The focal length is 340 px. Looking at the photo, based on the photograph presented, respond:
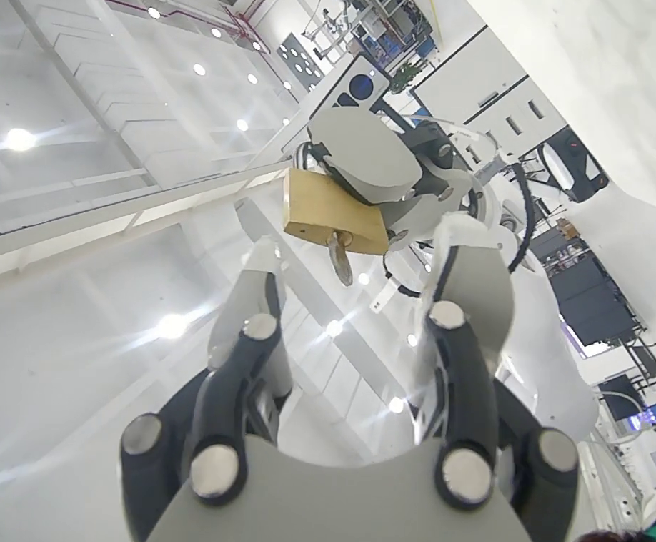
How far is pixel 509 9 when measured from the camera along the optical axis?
35.6 cm

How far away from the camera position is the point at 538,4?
11.28 inches

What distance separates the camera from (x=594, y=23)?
22.8cm

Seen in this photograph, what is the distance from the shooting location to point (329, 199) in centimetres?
14.3

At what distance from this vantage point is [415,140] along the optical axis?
0.589ft

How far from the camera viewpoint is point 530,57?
40.5 centimetres

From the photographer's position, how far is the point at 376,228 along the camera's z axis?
147mm

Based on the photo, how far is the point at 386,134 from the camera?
0.550 ft

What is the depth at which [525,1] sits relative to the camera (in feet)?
1.005
